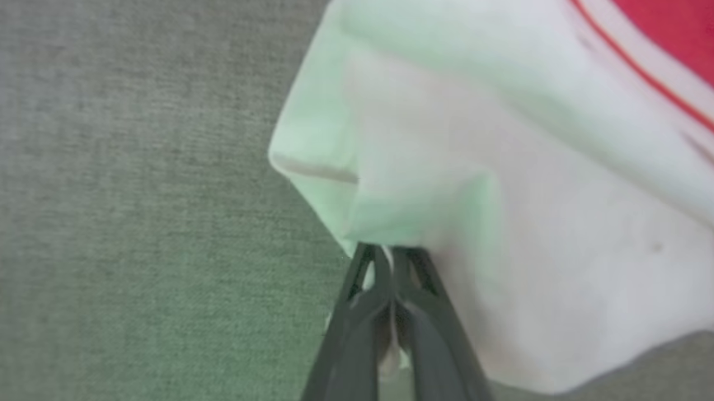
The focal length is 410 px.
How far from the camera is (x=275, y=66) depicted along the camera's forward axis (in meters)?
0.096

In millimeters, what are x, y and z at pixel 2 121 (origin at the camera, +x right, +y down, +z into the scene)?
(-81, -18, 95)

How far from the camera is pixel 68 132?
96 mm

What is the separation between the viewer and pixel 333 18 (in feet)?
0.311

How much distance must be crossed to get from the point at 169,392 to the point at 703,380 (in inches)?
6.30

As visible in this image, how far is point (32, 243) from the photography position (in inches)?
3.97

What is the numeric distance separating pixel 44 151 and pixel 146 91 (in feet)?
0.090

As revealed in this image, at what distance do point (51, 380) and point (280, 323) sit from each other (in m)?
0.060

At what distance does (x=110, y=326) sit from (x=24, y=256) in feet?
0.085

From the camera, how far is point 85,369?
0.109 metres

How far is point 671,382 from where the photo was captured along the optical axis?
0.119m

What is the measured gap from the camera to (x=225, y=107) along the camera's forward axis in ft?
0.318

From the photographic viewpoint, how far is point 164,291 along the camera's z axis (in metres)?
0.105

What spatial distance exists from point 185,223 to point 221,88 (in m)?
0.034

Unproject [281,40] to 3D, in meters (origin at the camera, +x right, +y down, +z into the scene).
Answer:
(-0.018, -0.038, 0.095)

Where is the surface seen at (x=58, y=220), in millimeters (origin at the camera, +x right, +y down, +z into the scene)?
(-71, 5, 100)

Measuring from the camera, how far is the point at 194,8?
9.3cm
